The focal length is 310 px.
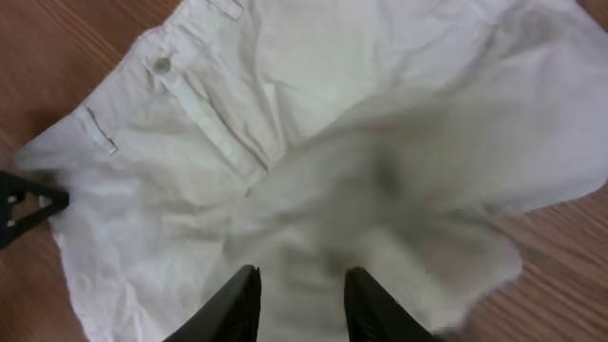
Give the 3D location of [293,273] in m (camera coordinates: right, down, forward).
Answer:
(-0.007, 0.094, 0.279)

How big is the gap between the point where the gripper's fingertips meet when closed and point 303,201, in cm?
18.5

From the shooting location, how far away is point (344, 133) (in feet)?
0.903

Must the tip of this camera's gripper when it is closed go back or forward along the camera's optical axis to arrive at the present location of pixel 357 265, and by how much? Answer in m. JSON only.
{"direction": "forward", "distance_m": 0.171}

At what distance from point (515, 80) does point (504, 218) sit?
0.365ft

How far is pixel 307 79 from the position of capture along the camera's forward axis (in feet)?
0.939

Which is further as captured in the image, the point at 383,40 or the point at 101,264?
the point at 101,264

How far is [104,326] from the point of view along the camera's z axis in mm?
318

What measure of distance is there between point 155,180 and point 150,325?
0.144 meters

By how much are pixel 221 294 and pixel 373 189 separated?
21.0cm

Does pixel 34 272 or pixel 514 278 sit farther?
pixel 34 272

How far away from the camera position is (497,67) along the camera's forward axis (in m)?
0.248

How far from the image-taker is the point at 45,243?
352 mm

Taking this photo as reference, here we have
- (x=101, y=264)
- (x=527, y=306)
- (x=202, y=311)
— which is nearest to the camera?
(x=202, y=311)

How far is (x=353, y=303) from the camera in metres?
0.083

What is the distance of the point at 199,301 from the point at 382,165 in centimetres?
21.8

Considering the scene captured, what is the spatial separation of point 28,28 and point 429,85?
46.8 centimetres

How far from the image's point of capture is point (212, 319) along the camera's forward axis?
0.200 ft

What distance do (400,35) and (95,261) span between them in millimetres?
383

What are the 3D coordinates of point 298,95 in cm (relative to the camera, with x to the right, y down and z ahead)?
(-0.2, -6.9, 28.7)

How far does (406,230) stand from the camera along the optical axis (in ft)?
0.842

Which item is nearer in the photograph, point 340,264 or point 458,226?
point 458,226

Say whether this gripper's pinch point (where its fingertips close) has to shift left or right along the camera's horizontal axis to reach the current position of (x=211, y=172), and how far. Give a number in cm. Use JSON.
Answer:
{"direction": "left", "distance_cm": 8.9}

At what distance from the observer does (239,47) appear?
30.4 centimetres

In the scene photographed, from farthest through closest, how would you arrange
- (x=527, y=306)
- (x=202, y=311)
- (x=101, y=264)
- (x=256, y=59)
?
(x=101, y=264) > (x=256, y=59) > (x=527, y=306) > (x=202, y=311)

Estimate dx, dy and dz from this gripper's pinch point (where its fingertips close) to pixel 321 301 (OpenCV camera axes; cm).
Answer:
(1.8, 8.2, 17.8)

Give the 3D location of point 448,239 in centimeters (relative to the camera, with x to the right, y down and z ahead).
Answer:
(12.0, 5.7, 24.9)
